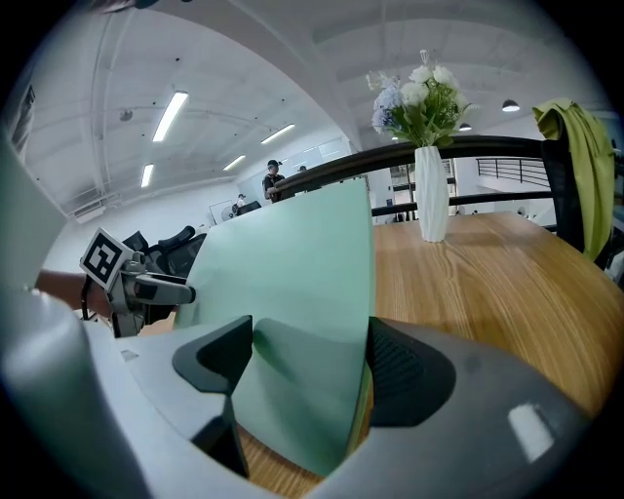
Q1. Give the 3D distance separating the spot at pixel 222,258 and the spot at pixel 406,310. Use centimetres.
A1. 24.0 centimetres

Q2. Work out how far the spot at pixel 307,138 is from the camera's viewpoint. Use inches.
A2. That's 170.5 inches.

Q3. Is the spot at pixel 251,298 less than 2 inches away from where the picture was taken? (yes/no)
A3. no

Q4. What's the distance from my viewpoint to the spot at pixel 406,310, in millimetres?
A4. Looks like 167 millimetres.

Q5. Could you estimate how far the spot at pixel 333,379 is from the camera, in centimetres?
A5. Somewhere near 6.3 centimetres.

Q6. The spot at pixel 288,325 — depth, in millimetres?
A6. 92 millimetres, roughly.

